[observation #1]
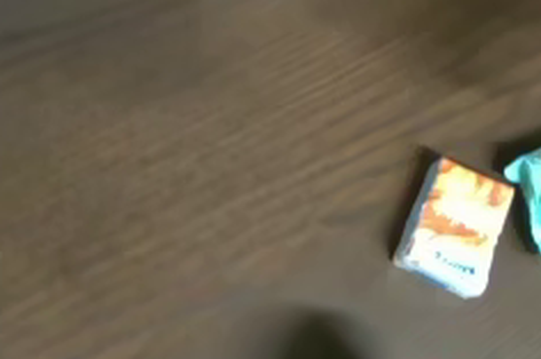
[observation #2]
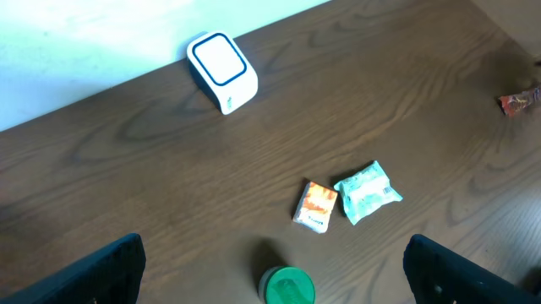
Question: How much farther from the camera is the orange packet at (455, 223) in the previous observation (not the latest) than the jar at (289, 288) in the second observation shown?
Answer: 10.2 cm

